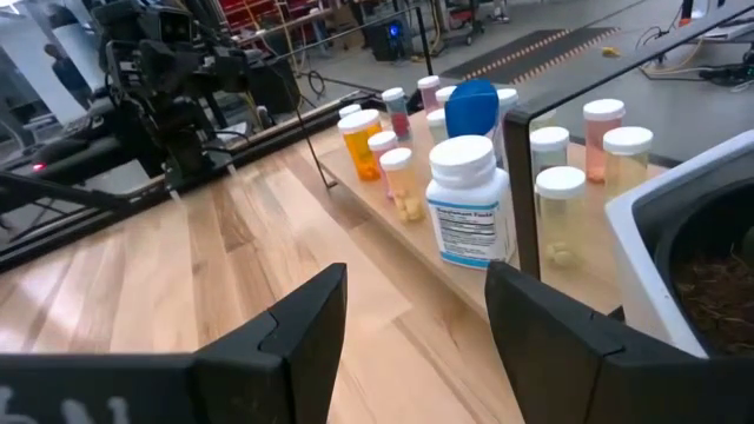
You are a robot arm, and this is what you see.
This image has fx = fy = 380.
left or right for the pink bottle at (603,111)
Right
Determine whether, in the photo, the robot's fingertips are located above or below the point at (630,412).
Above
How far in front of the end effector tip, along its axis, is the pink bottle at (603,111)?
Approximately 18.7 centimetres
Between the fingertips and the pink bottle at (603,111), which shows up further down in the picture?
The fingertips
